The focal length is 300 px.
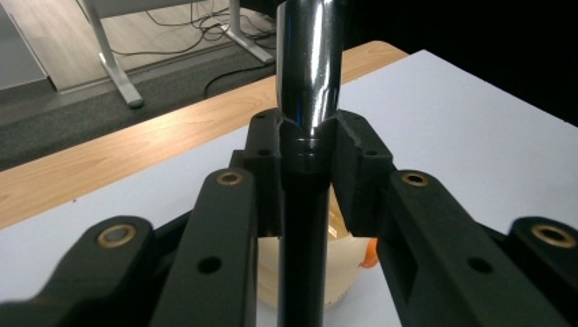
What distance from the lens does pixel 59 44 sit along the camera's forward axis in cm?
162.3

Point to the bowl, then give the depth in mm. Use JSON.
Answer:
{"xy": [348, 262], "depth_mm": 167}

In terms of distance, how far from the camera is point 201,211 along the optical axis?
0.067 meters

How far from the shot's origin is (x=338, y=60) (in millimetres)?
104

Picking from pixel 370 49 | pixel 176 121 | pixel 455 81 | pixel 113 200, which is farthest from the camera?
pixel 370 49

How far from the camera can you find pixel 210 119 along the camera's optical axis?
40.2cm

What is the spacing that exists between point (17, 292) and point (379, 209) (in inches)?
10.97

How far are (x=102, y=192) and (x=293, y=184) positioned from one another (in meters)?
0.257

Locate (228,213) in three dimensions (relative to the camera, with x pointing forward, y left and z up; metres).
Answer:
(0.067, 0.014, -0.011)

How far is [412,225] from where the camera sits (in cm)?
6.6

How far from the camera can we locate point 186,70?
157.8 centimetres

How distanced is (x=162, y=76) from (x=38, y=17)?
104.4cm

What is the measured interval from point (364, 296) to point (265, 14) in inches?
81.43

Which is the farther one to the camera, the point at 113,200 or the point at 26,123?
the point at 26,123

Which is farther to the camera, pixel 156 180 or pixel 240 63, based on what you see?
pixel 240 63

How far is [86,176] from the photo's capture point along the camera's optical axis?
1.049ft

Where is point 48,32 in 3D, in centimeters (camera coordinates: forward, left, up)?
(170.2, 139.5, 76.4)

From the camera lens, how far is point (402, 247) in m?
0.077
